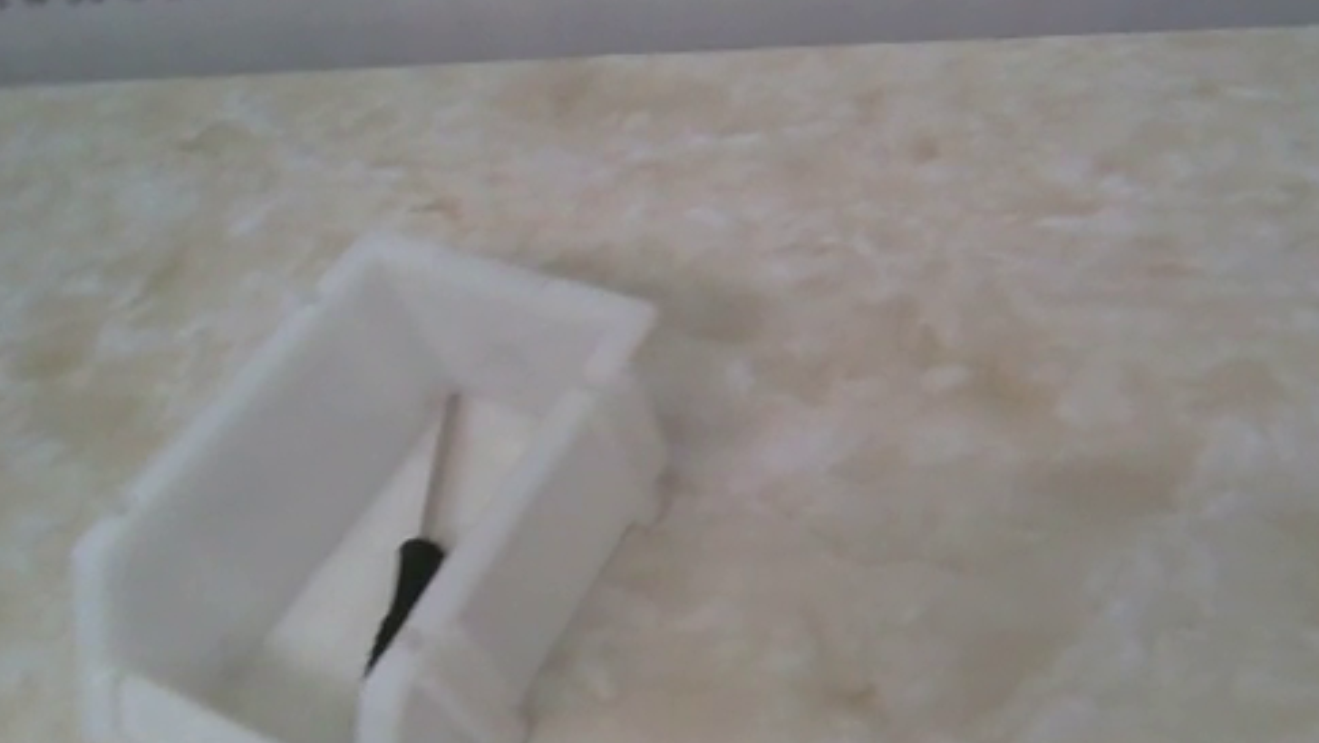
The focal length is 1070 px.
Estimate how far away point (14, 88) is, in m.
0.609
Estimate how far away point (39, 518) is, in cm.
41.7
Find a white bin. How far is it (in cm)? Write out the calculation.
Pixel: (229, 523)
Edges: (197, 419), (558, 632)
Size in pixels = √((558 − 197)² + (632 − 419)²) = 419 px
Actual size ≈ 13.0 cm
Distance from the camera = focal length × actual size ÷ size in pixels = 1070 × 13.0 ÷ 419 = 33.2 cm
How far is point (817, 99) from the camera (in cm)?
51.3
